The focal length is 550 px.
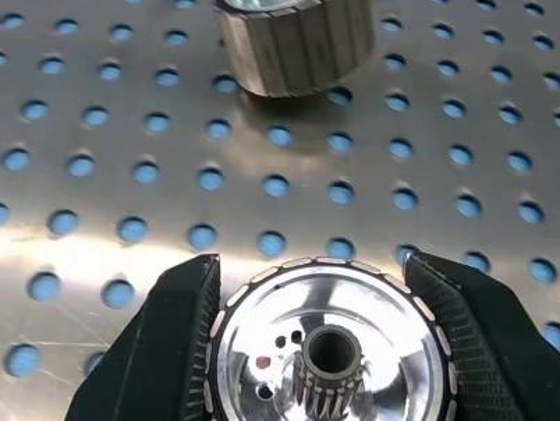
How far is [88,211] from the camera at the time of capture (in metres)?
0.13

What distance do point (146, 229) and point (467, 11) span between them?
4.95 inches

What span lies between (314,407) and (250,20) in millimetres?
88

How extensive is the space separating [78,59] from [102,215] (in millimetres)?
53

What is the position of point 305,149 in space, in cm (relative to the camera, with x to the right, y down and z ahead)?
(0.6, -1.6, 14.2)

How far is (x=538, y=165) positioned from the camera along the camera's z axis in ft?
0.48

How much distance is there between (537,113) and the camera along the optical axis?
0.16 metres

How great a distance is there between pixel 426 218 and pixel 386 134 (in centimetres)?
2.6

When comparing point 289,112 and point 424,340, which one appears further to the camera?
point 289,112

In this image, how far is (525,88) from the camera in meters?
0.16

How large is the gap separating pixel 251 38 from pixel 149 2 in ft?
0.19

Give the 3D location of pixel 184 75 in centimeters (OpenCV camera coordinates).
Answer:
(-2.7, -3.8, 15.2)

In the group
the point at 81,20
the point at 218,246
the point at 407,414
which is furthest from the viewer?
the point at 81,20

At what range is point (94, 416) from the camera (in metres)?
0.06

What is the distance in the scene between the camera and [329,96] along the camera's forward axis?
0.502 feet

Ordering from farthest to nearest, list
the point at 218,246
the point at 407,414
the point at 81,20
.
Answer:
1. the point at 81,20
2. the point at 218,246
3. the point at 407,414

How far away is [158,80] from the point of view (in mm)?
153

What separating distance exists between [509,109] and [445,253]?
5.5 cm

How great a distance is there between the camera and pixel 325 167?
0.14 meters

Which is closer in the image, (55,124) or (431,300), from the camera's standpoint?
(431,300)

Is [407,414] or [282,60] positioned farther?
[282,60]

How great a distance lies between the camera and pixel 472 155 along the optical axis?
0.481ft

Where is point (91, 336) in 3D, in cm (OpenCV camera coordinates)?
(-3.9, 2.6, 11.2)
